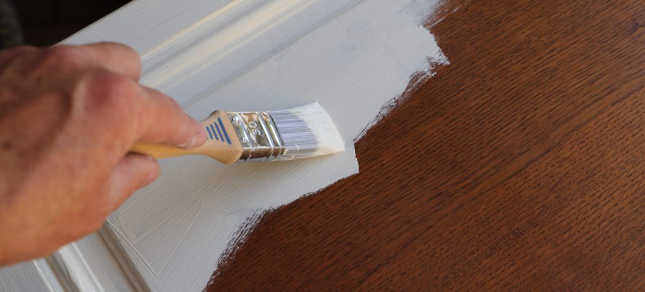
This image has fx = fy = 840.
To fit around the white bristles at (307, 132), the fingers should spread 0.047 m.
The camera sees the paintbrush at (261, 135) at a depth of 0.642 m.
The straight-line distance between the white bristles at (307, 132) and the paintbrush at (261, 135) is 0.046 m.
